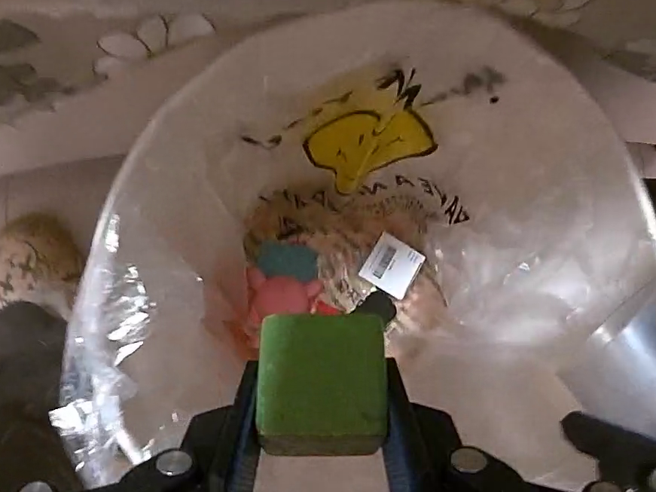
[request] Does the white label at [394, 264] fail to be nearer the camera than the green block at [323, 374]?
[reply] yes
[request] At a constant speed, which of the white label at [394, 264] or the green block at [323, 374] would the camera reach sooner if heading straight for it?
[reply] the green block
